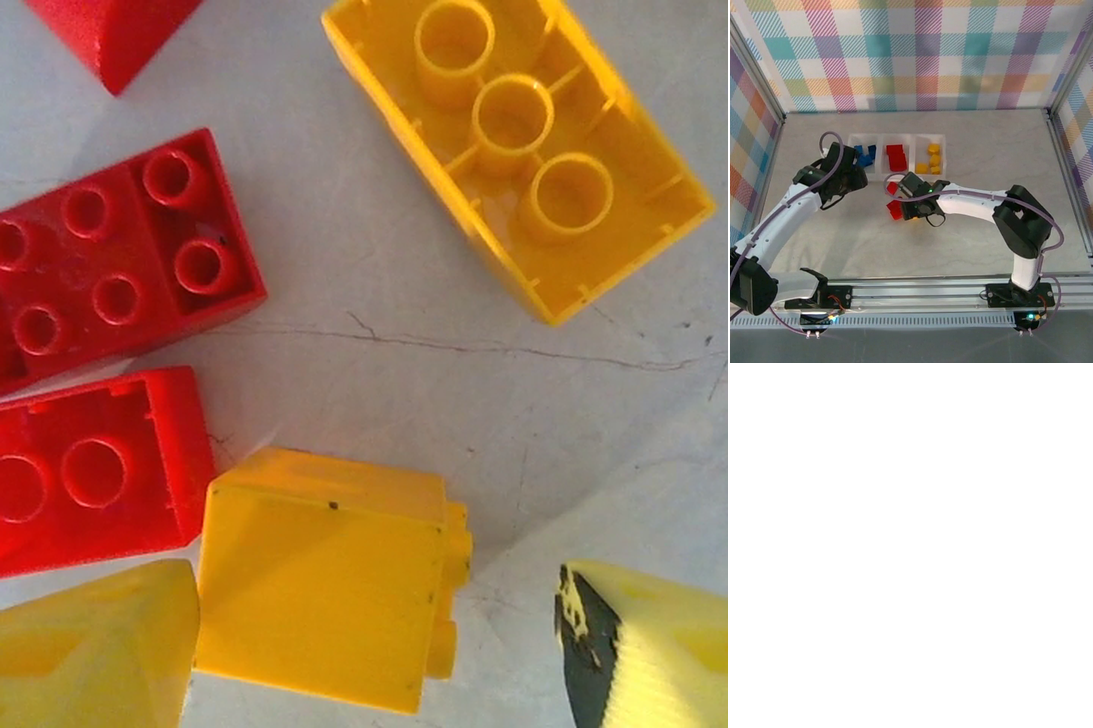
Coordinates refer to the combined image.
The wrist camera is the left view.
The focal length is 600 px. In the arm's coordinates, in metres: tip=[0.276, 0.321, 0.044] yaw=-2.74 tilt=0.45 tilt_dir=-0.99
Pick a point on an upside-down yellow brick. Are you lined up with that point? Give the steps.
Upside-down yellow brick: at (517, 152)
Where the gripper would land: (375, 590)
Offset right in the image ~ 0.024 m
Offset up in the image ~ 0.069 m
Image right, in the arm's axes = (cos(yaw), sin(yaw)) = (cos(-2.74), sin(-2.74)) = (-0.920, -0.391)
Image up, in the arm's axes = (-sin(yaw), cos(yaw)) = (0.391, -0.920)
Move = offset right * image right + offset up * image up = 0.024 * (-0.920, -0.391) + 0.069 * (0.391, -0.920) = (0.005, -0.073) m
New position = tip + move = (0.276, 0.321) + (0.005, -0.073) = (0.281, 0.248) m
Distance to move = sqrt(0.005**2 + (-0.073)**2) = 0.073 m
Lined up (within 0.02 m)? 0.073 >= 0.02, so no
